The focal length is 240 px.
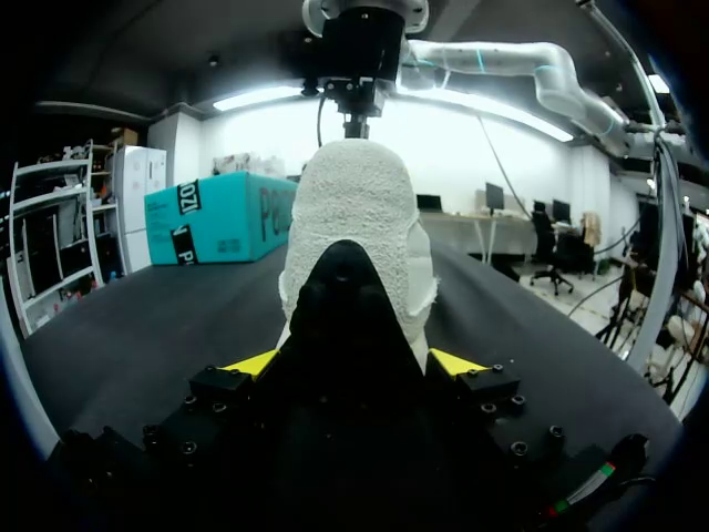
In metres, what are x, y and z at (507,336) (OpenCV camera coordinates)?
(0.122, 0.051, 0.154)

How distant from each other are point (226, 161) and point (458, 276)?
12.476 feet

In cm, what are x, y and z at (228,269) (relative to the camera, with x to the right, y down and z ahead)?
(-20.3, -0.4, 33.7)

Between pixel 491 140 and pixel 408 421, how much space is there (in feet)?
13.242

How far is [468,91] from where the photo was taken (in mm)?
2185

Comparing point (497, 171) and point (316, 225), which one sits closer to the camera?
point (316, 225)

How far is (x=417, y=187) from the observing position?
3.029 m

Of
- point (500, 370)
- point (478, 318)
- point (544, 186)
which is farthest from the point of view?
point (544, 186)

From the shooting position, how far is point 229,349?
0.144 meters

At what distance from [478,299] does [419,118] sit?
3469 mm

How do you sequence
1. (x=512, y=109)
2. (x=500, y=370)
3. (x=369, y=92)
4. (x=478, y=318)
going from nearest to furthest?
(x=500, y=370) → (x=369, y=92) → (x=478, y=318) → (x=512, y=109)

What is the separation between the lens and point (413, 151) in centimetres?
288.7

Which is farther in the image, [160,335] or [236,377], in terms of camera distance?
[160,335]

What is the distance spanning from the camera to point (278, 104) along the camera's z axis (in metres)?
2.734

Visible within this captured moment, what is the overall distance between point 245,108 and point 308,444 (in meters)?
4.124

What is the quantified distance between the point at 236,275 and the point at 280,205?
25.1cm

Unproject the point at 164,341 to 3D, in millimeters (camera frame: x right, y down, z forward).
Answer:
(-156, 57, 138)

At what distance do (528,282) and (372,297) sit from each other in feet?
10.546

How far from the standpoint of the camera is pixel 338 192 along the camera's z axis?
0.307 ft

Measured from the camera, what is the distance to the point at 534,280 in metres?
2.389

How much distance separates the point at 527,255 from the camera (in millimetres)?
3309

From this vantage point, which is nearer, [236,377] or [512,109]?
[236,377]

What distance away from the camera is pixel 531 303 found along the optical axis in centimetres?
20.7
